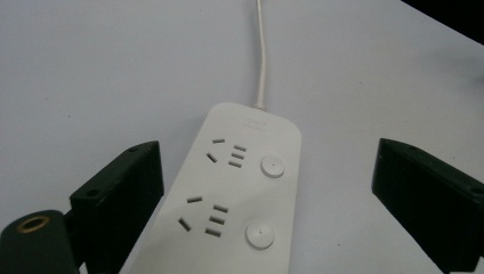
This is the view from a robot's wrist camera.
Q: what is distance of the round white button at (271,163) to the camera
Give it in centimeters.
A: 15.0 cm
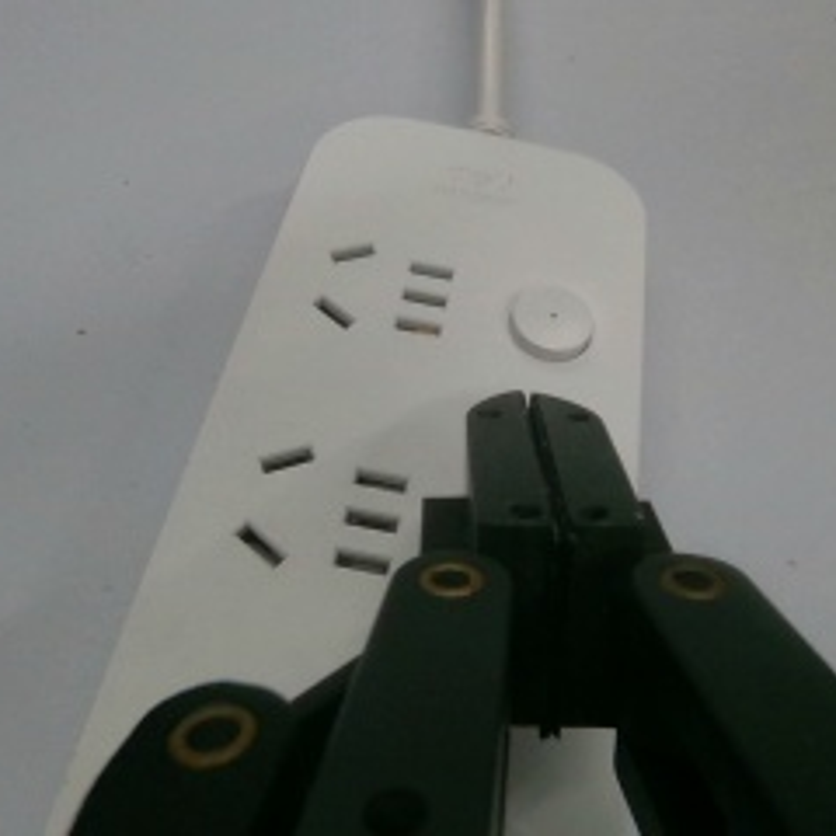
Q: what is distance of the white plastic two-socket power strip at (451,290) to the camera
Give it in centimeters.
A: 13.2 cm
